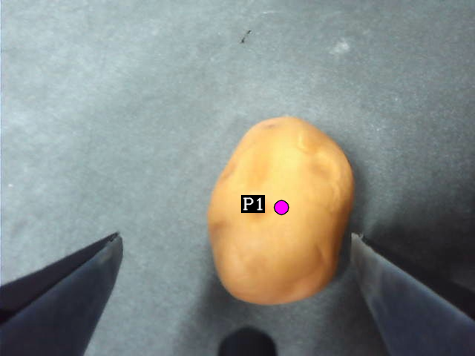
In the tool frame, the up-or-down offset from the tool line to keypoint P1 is 16 millimeters up.
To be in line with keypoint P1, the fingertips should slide 14 millimeters right.
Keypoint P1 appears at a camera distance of 126 millimeters.
